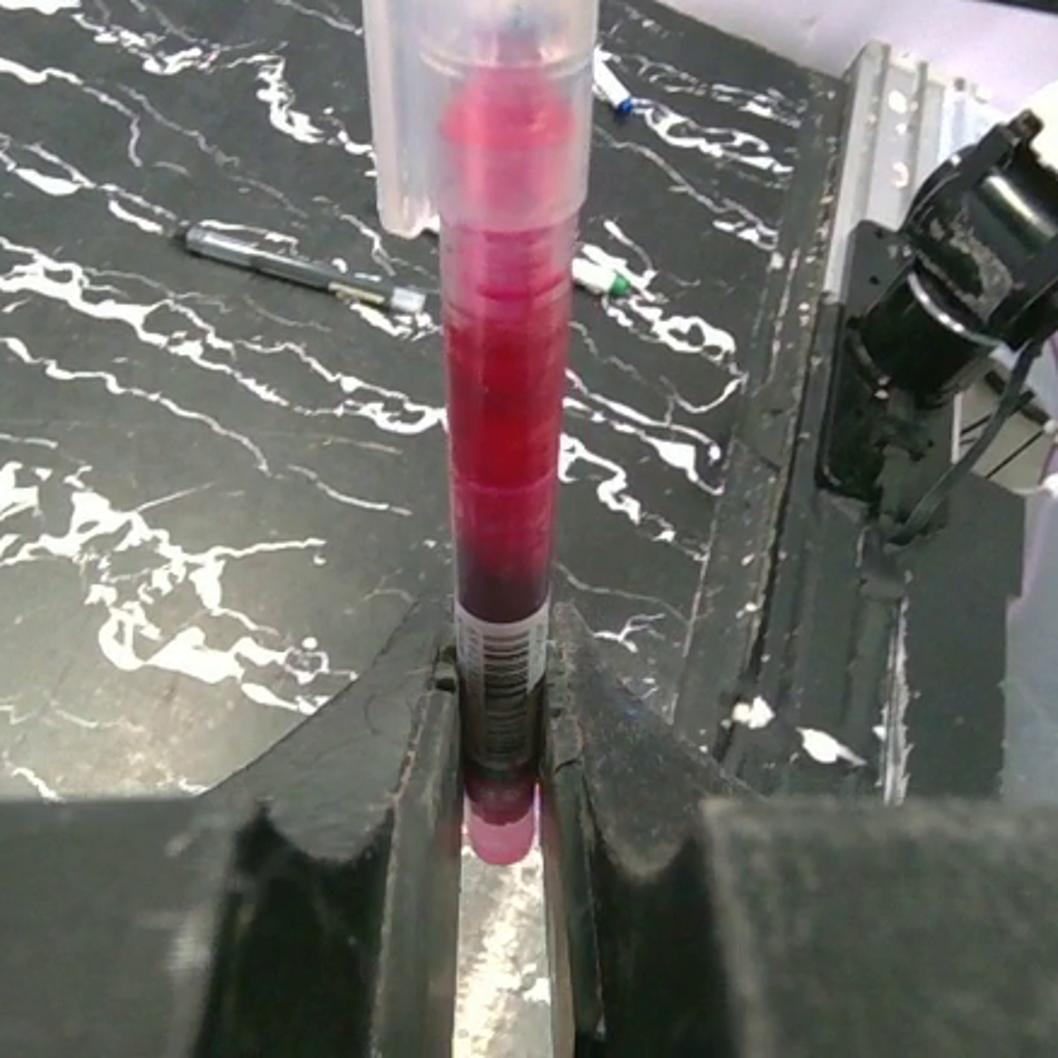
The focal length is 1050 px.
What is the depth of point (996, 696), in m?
0.47
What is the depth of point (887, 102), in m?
0.70
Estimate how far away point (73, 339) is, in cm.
43.3
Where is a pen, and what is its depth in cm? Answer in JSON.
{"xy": [199, 242], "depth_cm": 47.4}
